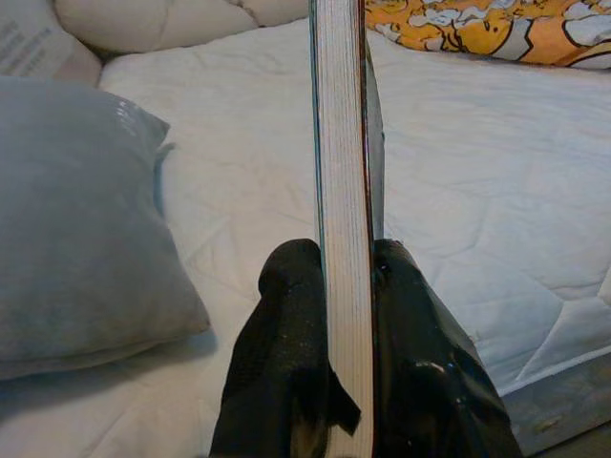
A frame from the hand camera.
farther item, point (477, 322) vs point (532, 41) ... point (532, 41)
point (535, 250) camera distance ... 394 millimetres
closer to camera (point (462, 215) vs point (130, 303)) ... point (130, 303)
